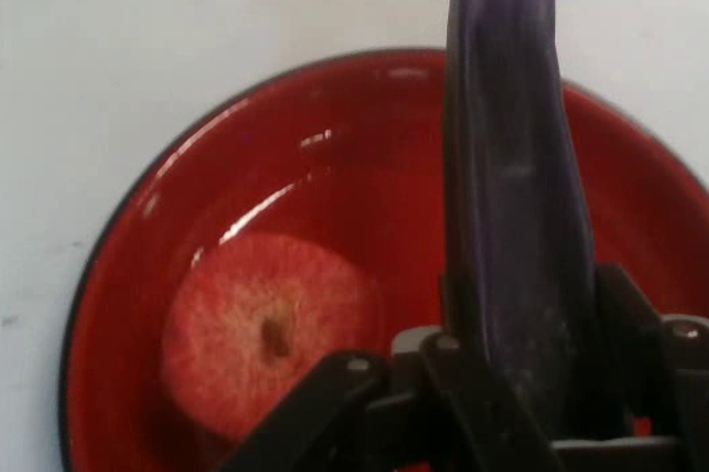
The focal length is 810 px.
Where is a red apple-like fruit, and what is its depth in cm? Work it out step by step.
Pixel: (266, 304)
Opposite edges: (166, 384), (350, 263)
Size in the image = sqrt((350 - 166)^2 + (384 - 263)^2) = 220 px
True size ≈ 6.8 cm
Distance = focal length * true size / size in the image = 810 * 6.8 / 220 = 25.0 cm
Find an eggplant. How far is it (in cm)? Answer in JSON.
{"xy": [518, 282], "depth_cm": 17.0}
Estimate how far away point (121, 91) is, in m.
0.364
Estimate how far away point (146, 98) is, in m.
0.363
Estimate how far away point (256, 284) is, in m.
0.262
